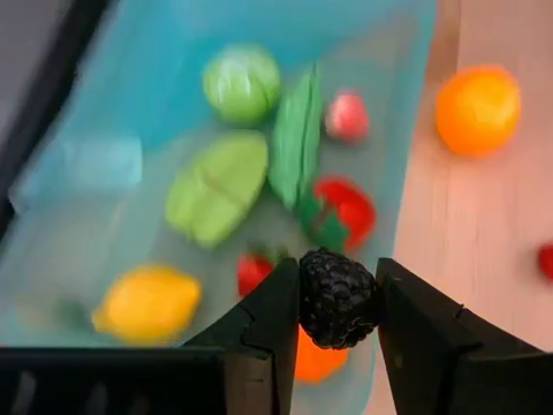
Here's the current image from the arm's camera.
Prompt: Tell which is farther away: the round green cabbage at x=241, y=84 or the lemon at x=146, y=302.
[A] the round green cabbage
[B] the lemon
Response: [A]

Prompt: The green leaf at x=217, y=188: more than 9.1 centimetres from the lens or not?
[A] No
[B] Yes
Response: [B]

Prompt: Which sits further from the lens, the surface at x=436, y=385 or the surface at x=69, y=276?
[A] the surface at x=69, y=276
[B] the surface at x=436, y=385
Response: [A]

Prompt: How far into the scene is the green pod at x=296, y=136, counting from the camera?
[A] 16.2 centimetres
[B] 24.2 centimetres
[C] 35.9 centimetres
Response: [B]

Prompt: Looking at this photo, what's the depth of the surface at x=430, y=89?
[A] 27.8 centimetres
[B] 59.5 centimetres
Response: [A]

Prompt: how far between the surface at x=108, y=123 and the green leaf at x=217, y=188
[A] 9.7 centimetres
[B] 5.7 centimetres
Response: [A]

Prompt: Checking: how far is the surface at x=83, y=276 from my camera right now?
[A] 24.5 centimetres
[B] 15.7 centimetres
Response: [A]

